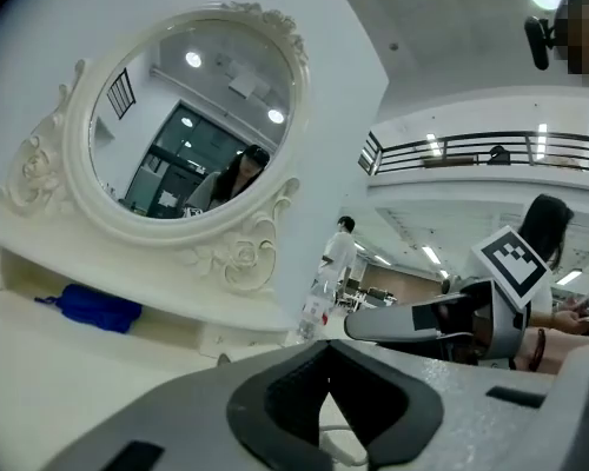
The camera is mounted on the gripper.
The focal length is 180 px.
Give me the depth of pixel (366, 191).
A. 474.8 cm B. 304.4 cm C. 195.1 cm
B

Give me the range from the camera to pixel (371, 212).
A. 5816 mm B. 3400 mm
B

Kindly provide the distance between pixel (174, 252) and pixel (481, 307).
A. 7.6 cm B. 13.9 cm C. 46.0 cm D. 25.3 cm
C

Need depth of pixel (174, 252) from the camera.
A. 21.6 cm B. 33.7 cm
B

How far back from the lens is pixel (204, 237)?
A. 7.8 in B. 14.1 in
B

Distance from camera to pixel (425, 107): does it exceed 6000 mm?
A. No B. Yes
A

